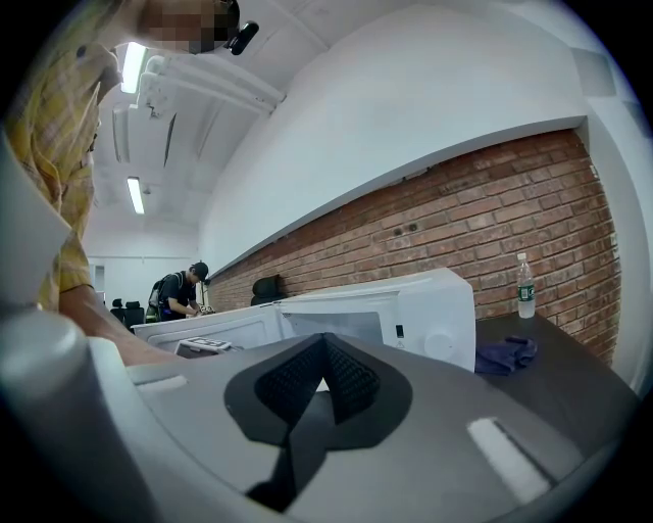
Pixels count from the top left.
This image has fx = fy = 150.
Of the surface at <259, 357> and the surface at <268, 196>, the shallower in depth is the surface at <259, 357>.
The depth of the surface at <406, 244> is sixty-five centimetres.
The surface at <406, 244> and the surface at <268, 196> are one hundred five centimetres apart.
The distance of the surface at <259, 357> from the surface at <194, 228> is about five hundred two centimetres.
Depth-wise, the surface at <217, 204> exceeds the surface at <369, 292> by one hundred ninety-two centimetres.
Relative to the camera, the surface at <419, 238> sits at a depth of sixty-one centimetres.
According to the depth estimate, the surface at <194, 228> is three hundred forty-two centimetres from the camera.
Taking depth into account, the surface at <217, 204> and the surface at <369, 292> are two hundred eighty-seven centimetres apart.
